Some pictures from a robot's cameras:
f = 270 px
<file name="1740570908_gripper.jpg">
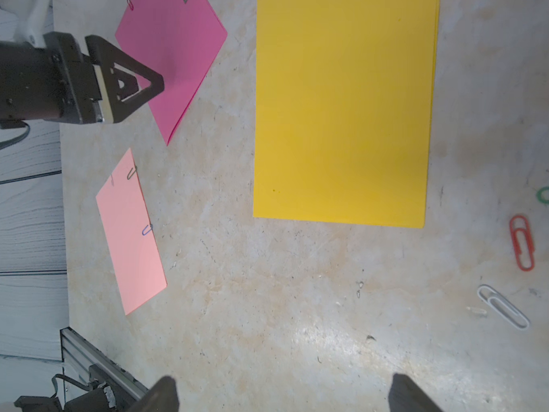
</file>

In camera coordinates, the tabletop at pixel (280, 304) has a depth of 23.9 cm.
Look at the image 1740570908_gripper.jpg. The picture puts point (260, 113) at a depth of 25.2 cm.
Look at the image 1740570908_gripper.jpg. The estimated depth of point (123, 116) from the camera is 26.8 cm.
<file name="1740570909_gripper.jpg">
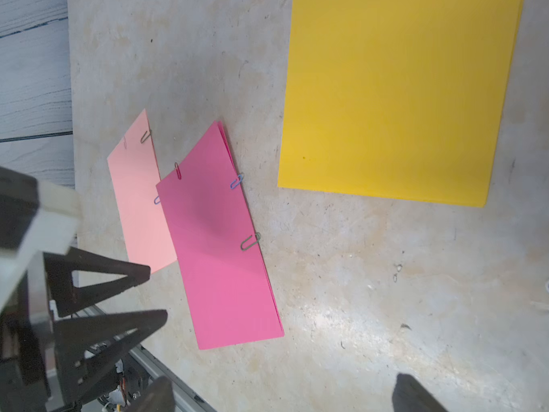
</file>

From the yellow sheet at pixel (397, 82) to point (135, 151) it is 36.7 cm.
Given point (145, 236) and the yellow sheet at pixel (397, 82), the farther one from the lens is point (145, 236).
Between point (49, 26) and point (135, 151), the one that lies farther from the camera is point (49, 26).
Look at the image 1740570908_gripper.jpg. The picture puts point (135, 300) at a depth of 41.0 cm.
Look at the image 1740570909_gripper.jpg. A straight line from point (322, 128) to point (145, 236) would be 31.2 cm long.
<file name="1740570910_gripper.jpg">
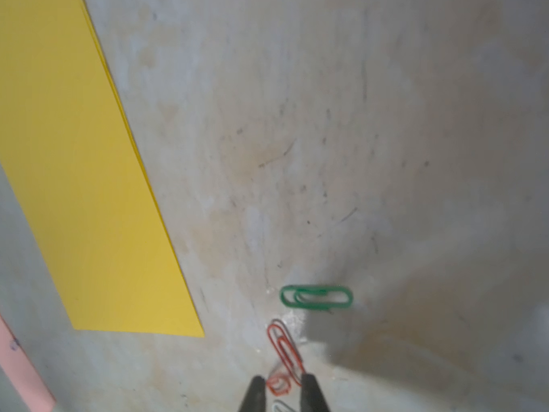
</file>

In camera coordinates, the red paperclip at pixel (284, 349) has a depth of 10.5 cm.
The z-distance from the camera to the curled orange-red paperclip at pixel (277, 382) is 11.2 cm.
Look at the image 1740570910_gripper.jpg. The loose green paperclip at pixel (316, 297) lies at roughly 9.1 cm from the camera.
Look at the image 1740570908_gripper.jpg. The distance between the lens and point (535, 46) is 13.6 cm.
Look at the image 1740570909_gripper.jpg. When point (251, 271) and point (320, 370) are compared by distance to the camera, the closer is point (320, 370).
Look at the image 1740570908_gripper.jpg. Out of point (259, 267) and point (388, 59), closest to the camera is point (388, 59).
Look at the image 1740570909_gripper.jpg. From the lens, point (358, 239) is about 18.9 cm away.
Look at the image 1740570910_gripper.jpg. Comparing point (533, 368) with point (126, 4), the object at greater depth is point (126, 4).
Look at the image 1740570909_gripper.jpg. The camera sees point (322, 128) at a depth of 20.7 cm.
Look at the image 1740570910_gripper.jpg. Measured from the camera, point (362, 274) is 8.1 cm away.
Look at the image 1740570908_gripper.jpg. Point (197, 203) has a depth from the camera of 31.3 cm.
